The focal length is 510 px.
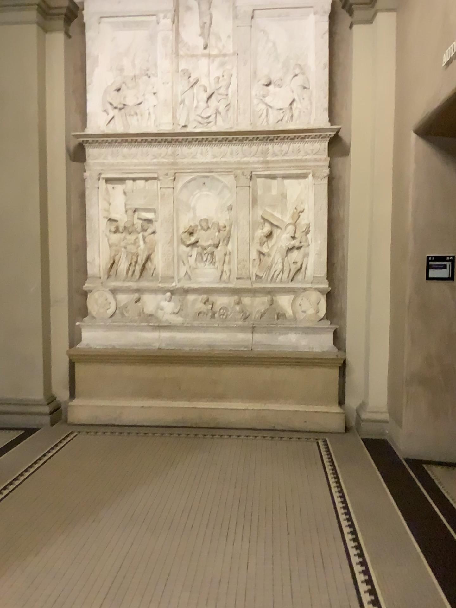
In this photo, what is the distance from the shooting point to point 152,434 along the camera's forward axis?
4746 mm

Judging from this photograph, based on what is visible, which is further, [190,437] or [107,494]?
[190,437]

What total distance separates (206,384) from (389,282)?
1990 mm

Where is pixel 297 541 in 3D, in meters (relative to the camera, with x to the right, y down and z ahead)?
(0.39, 1.37, 2.90)

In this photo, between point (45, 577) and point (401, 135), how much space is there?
4117mm

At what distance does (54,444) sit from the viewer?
14.6 feet

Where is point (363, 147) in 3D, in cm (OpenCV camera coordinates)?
(132, -153, 498)

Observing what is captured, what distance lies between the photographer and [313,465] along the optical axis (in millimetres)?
4035

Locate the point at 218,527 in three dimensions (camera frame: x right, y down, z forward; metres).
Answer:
(-0.06, 1.36, 3.06)

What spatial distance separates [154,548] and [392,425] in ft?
8.80

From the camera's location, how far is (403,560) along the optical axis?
2.72 meters

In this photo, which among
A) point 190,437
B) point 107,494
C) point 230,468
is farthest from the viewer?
point 190,437

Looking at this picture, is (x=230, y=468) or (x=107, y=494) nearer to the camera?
(x=107, y=494)

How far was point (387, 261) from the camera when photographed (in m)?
4.68

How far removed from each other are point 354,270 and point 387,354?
2.85 ft

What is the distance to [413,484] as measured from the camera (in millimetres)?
3676

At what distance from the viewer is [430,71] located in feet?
11.5

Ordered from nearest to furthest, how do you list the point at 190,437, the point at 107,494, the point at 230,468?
the point at 107,494, the point at 230,468, the point at 190,437

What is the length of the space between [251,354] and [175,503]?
188cm

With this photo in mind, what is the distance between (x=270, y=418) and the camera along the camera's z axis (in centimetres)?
489

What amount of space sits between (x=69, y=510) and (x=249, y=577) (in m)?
1.33

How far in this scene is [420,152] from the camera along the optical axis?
4102 millimetres
